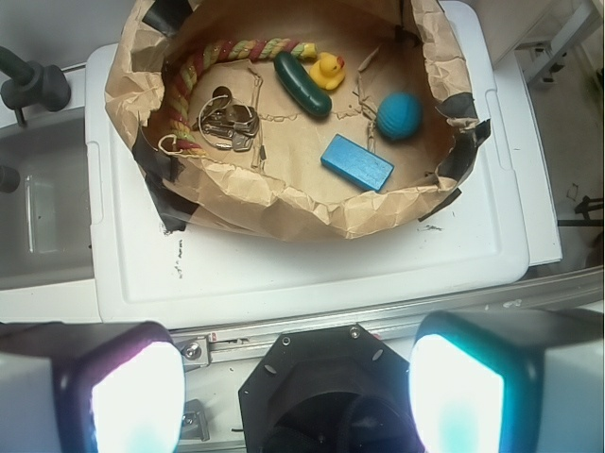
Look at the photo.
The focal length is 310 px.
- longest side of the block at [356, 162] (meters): 0.060
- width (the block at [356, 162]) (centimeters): 3.2
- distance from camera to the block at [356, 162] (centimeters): 27.6
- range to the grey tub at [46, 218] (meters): 0.292
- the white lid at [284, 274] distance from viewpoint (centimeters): 28.3
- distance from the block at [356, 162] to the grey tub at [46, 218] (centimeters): 30.3
